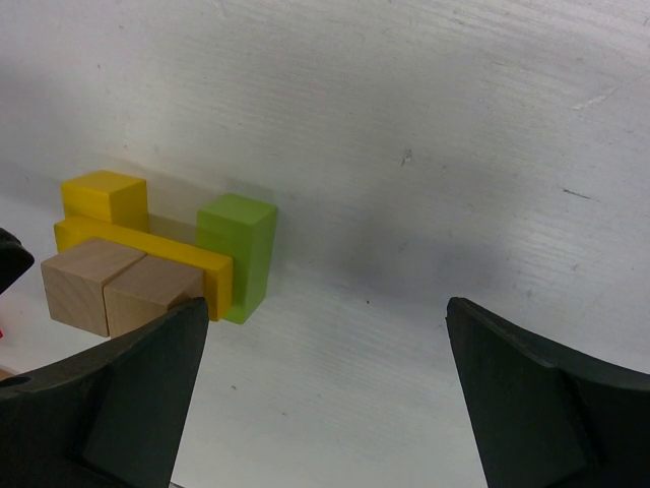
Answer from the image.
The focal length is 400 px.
**Question:** Does point x=593, y=114 fall at a range of less than 30 cm from the camera?
**Answer:** Yes

**Question:** Which of these is closer to the viewer: point x=587, y=378 or point x=319, y=207?
**Answer:** Point x=587, y=378

**Question:** what depth is point x=353, y=434 at
(Unit: cm)
**Answer:** Roughly 21.7 cm

**Question:** How distant is point x=353, y=434 from point x=130, y=136? (Unit: cm)
**Answer:** Roughly 18.6 cm

**Question:** Can you tell how far point x=130, y=136 is from the camera? (Unit: cm)
**Answer:** Roughly 17.6 cm

